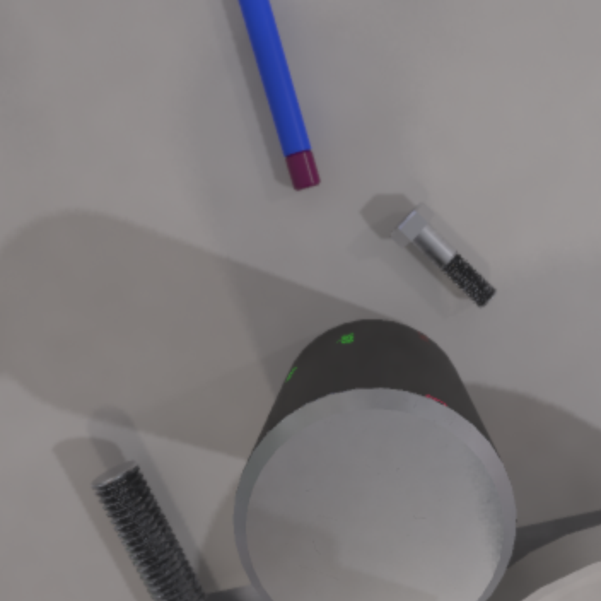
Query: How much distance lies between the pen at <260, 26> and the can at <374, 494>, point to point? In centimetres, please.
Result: ~17.0 centimetres
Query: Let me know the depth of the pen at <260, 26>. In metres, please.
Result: ~0.256 metres
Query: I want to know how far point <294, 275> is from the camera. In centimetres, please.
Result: ~27.9 centimetres
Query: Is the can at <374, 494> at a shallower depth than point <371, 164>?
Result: Yes
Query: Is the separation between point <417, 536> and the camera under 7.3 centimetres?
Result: No
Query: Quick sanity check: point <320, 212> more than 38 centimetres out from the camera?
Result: No
